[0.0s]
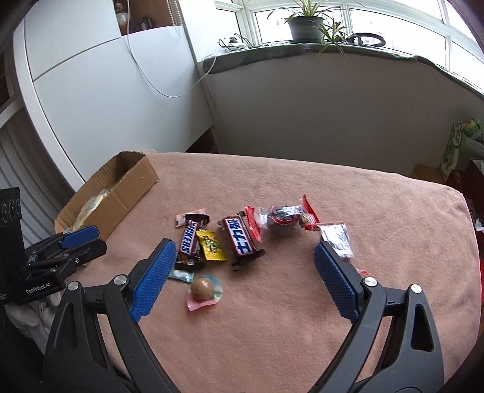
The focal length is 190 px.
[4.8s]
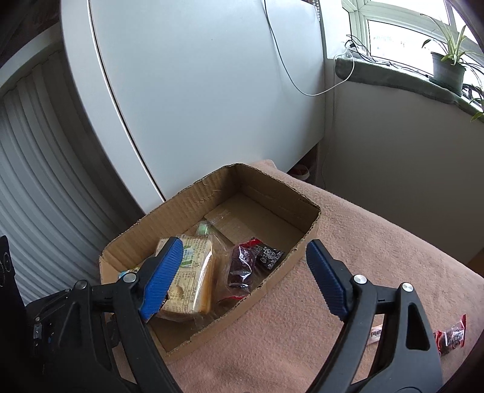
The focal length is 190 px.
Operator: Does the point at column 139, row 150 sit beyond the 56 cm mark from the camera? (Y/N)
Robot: N
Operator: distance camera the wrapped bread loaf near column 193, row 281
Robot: Its depth is about 18.4 cm.
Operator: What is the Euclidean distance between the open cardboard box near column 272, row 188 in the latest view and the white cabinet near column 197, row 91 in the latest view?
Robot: 18.6 cm
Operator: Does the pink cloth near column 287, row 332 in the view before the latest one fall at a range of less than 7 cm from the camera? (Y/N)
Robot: N
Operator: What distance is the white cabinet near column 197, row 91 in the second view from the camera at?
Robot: Around 25.2 cm.
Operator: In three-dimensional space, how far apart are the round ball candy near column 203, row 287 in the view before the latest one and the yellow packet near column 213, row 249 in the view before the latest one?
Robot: Best guess: 5.1 cm.
